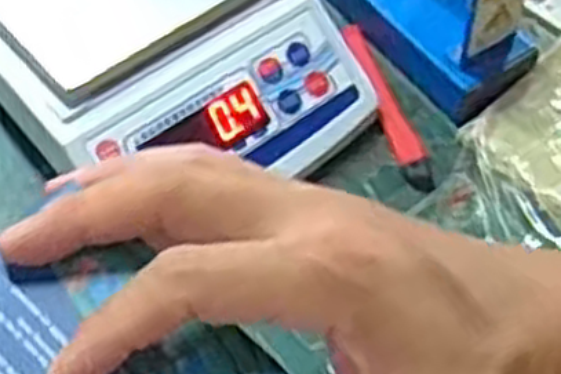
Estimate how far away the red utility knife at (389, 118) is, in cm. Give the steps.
Edges: (345, 25), (428, 191)
True size across the line of sight ≈ 11.0 cm
Size in pixels = √((428 - 345)² + (191 - 25)²) = 186 px
Focal length ≈ 1020 px
Distance from the camera = focal length × true size / size in pixels = 1020 × 11.0 / 186 = 60.3 cm
